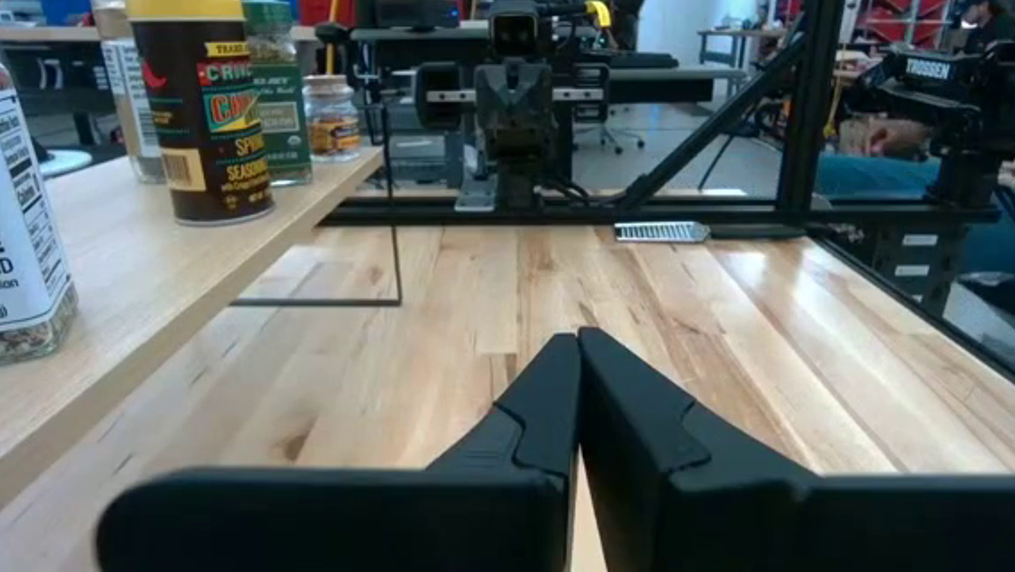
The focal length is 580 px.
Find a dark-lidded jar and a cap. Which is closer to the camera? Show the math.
Dark-lidded jar: pixel (277, 77), depth: about 35.4 cm
Cap: pixel (150, 6), depth: about 26.2 cm
Depths: 26.2 < 35.4
Closer to the camera: cap
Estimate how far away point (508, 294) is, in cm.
54.3
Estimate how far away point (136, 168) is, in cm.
38.8
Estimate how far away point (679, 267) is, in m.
0.61
